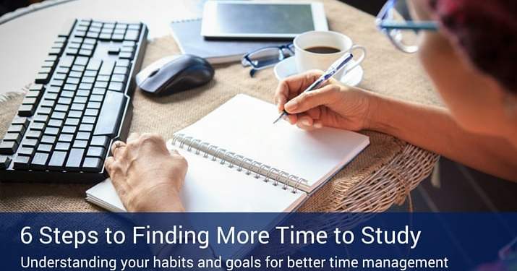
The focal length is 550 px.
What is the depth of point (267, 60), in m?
1.12
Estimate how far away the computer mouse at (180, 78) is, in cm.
100.9
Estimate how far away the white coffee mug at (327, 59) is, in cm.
102.7
